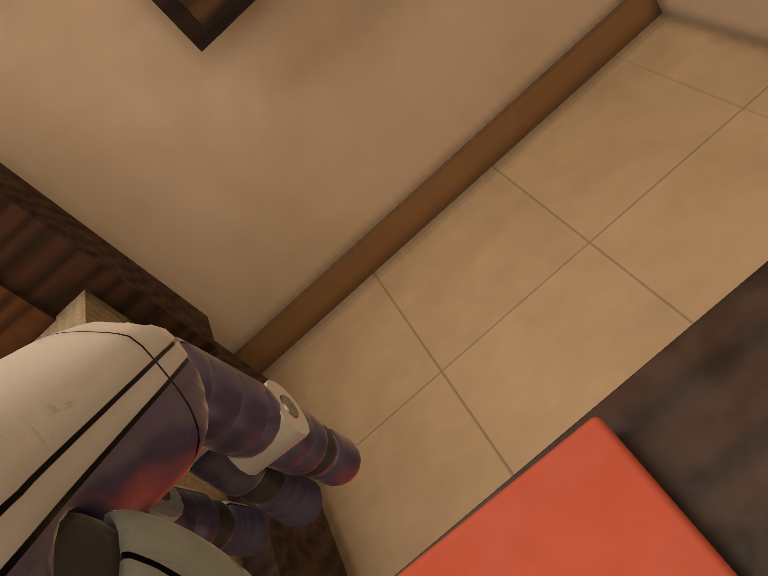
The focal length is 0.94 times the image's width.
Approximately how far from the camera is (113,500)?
0.288ft

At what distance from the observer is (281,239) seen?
173.5cm

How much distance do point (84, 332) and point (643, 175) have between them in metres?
1.513

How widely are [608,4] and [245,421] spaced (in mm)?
1814

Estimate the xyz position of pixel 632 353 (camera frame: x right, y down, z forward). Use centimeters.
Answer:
(43.3, 11.4, 126.3)

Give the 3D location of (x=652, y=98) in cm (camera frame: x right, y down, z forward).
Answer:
(59.7, -42.1, 160.8)

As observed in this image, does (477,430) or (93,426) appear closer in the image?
(93,426)

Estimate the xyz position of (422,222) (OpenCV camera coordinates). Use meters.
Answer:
(0.097, -0.165, 1.827)

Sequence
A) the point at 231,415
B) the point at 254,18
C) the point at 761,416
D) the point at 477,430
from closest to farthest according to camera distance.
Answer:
the point at 231,415 < the point at 761,416 < the point at 477,430 < the point at 254,18

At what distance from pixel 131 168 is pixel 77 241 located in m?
0.221

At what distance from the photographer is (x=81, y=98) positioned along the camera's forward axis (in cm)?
142.6

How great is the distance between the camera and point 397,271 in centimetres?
179.7

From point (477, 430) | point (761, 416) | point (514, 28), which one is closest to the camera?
point (761, 416)

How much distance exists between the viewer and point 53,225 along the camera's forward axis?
4.440 feet

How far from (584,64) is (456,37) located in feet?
1.144

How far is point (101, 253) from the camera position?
1.444m

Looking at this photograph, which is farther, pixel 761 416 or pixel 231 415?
pixel 761 416

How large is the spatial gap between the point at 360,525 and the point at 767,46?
1275mm

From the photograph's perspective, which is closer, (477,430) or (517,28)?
(477,430)

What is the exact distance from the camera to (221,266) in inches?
67.57

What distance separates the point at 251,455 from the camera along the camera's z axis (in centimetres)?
15.7

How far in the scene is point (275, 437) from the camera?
0.161 meters
